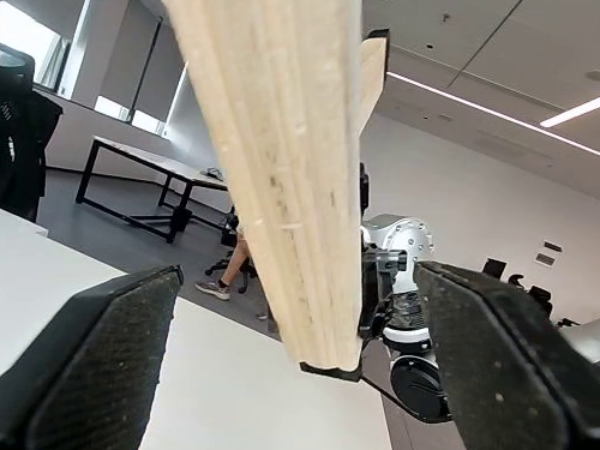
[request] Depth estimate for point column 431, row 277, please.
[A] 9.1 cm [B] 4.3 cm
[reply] [A]
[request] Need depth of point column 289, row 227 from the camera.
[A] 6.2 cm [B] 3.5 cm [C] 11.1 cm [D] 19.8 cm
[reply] [C]
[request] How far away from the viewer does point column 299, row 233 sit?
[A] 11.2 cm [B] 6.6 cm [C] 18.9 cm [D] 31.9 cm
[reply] [A]
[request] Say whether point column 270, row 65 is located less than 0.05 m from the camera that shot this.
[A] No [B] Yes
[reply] [A]
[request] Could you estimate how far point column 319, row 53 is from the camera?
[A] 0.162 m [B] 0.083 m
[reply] [B]
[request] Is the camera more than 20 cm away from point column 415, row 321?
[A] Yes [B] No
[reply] [A]
